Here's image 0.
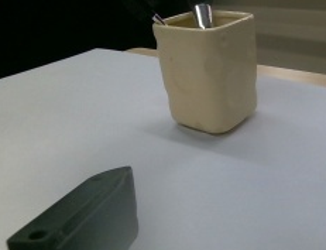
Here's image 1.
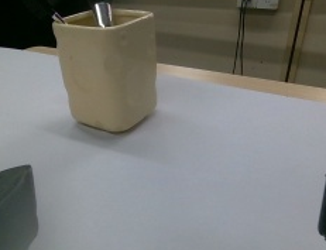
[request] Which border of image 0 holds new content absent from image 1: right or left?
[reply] left
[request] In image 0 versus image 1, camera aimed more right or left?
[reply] left
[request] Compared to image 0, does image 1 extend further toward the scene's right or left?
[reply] right
